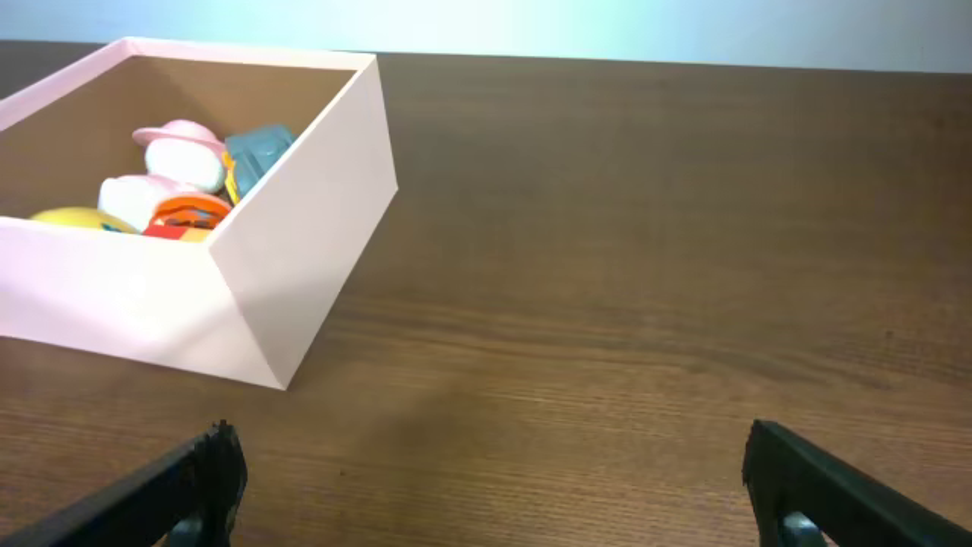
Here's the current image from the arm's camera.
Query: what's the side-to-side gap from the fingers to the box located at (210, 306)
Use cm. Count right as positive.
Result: -11.9
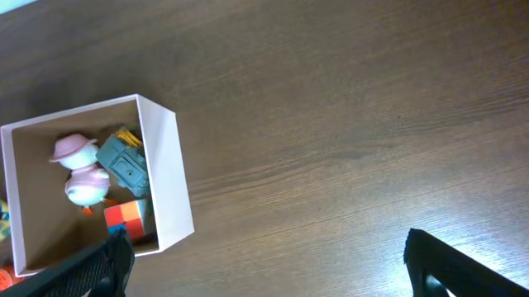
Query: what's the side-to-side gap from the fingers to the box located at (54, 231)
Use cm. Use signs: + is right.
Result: -29.3
